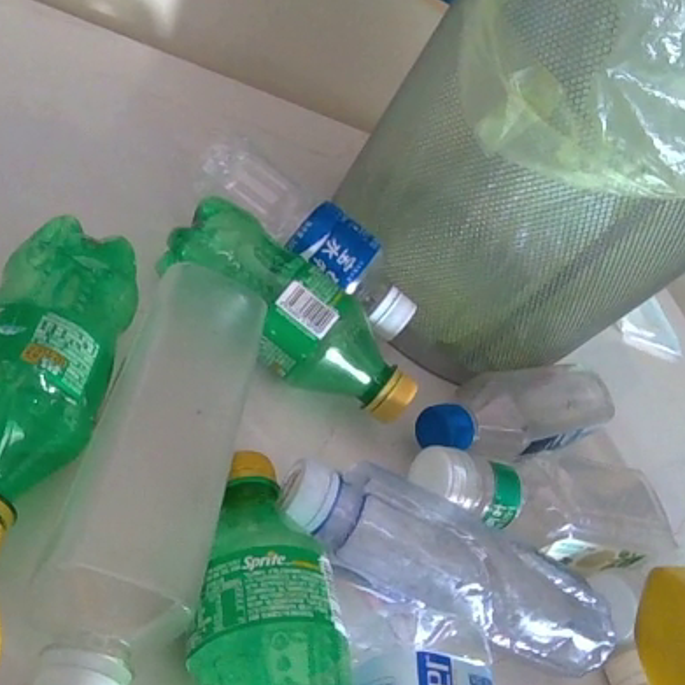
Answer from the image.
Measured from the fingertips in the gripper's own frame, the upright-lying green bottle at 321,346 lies 0.2 inches right, 3.3 inches down and 10.2 inches forward.
